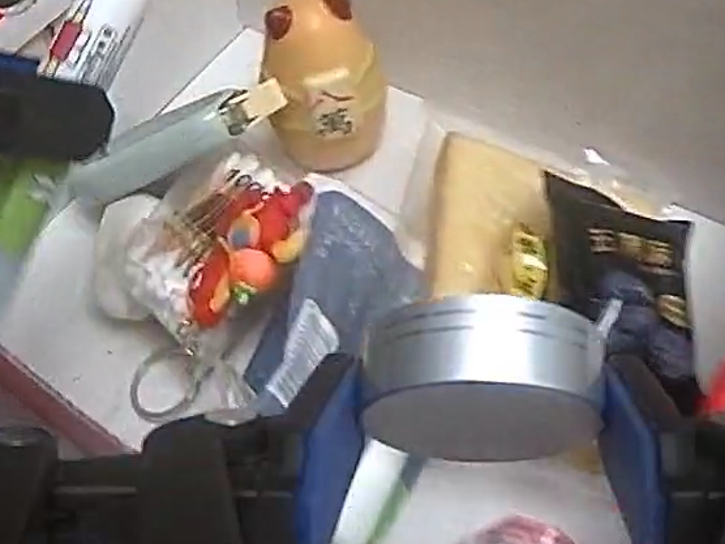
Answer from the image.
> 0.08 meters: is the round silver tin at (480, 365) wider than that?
no
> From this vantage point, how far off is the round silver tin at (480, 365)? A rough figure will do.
About 0.13 meters.
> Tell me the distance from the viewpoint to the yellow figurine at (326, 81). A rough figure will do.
Its depth is about 0.36 meters.
